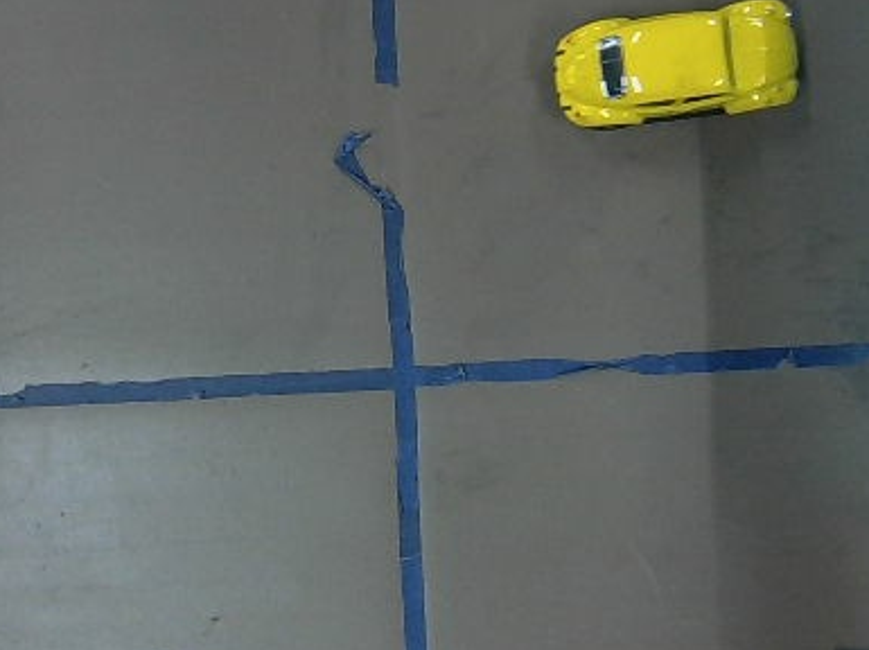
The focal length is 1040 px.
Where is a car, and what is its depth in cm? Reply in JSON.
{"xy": [626, 73], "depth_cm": 45.7}
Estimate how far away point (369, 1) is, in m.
0.476
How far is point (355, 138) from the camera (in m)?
0.480
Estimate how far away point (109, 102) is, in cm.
47.7
